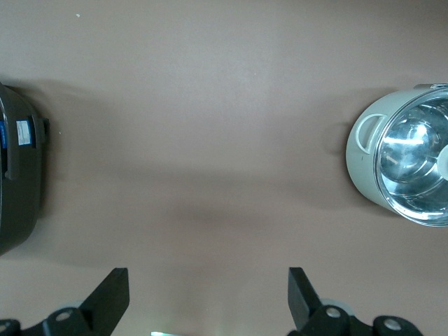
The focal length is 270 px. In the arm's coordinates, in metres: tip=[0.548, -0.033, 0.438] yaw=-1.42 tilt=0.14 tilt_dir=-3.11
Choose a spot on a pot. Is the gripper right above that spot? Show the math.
Pot: pixel (360, 161)
Going straight down, the gripper lands at: (224, 154)
Offset right in the picture ~ 0.259 m
Offset up in the picture ~ -0.003 m
Picture right, in the arm's axes = (cos(yaw), sin(yaw)) = (cos(-1.42), sin(-1.42)) = (0.150, -0.989)
Picture up, in the arm's axes = (-sin(yaw), cos(yaw)) = (0.989, 0.150)
Move = offset right * picture right + offset up * picture up = 0.259 * (0.150, -0.989) + (-0.003) * (0.989, 0.150) = (0.036, -0.257) m
Goal = tip + move = (0.548, -0.033) + (0.036, -0.257) = (0.584, -0.290) m
Distance to move = sqrt(0.036**2 + (-0.257)**2) = 0.260 m
Lined up (within 0.02 m)? 0.260 >= 0.02, so no
